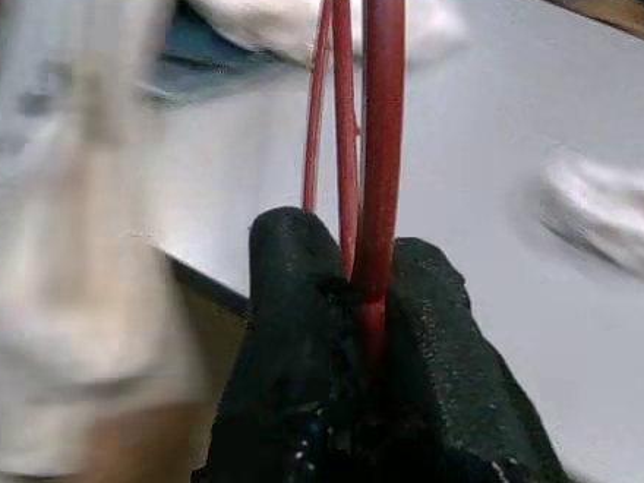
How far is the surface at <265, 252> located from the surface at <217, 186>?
0.229 m
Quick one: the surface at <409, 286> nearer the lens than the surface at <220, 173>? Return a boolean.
True
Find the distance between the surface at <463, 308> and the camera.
0.073 m
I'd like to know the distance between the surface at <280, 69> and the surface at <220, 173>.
0.132 m
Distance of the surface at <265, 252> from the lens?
0.082 m
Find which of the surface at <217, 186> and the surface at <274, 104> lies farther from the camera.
The surface at <274, 104>
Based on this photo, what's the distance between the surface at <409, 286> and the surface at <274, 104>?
0.319 m
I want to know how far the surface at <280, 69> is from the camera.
0.410 m
